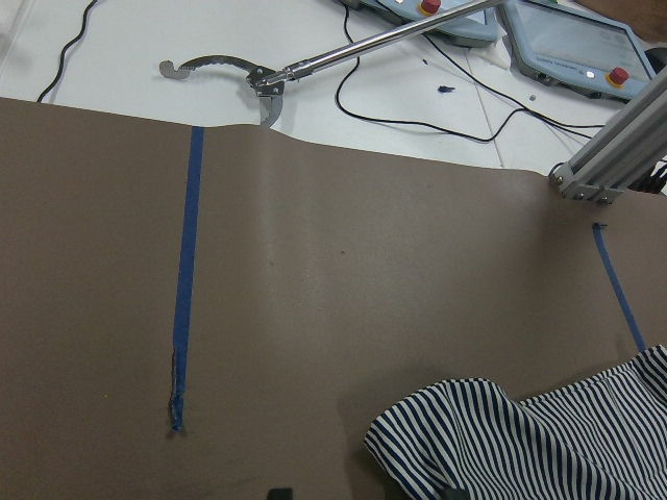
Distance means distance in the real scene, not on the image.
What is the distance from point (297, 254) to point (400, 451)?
0.530 feet

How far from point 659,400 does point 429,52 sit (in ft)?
1.93

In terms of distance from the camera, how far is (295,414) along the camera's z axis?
1.052 ft

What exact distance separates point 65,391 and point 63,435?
2.6cm

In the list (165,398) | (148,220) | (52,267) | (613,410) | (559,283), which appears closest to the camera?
(165,398)

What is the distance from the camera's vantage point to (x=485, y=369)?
1.255 feet

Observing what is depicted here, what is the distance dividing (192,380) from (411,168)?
281mm

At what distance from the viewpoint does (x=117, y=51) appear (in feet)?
1.92

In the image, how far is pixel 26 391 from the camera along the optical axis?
282 mm

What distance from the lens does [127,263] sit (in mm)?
340

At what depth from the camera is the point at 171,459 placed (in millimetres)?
285

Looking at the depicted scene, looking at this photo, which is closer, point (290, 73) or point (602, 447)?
point (602, 447)

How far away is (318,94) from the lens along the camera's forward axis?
648 millimetres

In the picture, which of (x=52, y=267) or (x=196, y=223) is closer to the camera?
(x=52, y=267)

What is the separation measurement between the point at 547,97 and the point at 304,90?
42.6 cm

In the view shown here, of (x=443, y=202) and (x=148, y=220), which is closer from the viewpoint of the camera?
(x=148, y=220)

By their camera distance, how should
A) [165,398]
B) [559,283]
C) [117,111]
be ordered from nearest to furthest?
[165,398] < [559,283] < [117,111]

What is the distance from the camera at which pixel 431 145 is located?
0.66 metres

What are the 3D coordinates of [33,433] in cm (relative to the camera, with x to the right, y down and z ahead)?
(-17.0, 10.2, 27.2)

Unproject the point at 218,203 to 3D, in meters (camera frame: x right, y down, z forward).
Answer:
(-0.092, -0.039, 0.386)

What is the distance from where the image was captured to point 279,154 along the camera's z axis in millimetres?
430

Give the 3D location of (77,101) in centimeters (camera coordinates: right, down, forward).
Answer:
(-28.1, -16.6, 53.1)

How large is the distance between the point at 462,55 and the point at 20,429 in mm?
776
